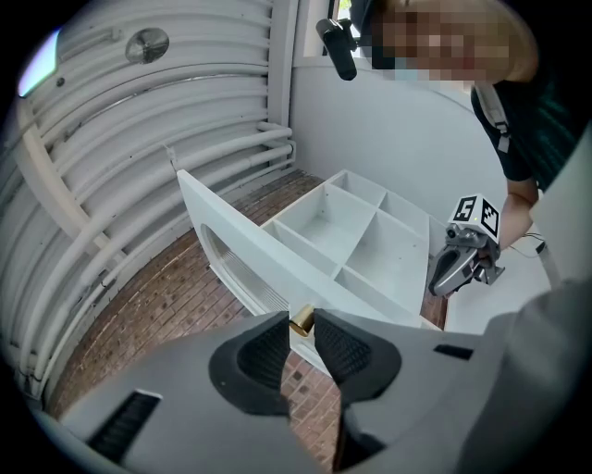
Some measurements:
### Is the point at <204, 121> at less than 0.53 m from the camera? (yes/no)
no

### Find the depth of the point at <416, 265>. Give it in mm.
~567 mm

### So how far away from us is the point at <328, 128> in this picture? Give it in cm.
~105.0 cm

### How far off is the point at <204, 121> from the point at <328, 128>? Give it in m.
~1.039 m

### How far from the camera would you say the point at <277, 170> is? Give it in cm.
~146.9 cm

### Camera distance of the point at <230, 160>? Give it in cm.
~117.3 cm

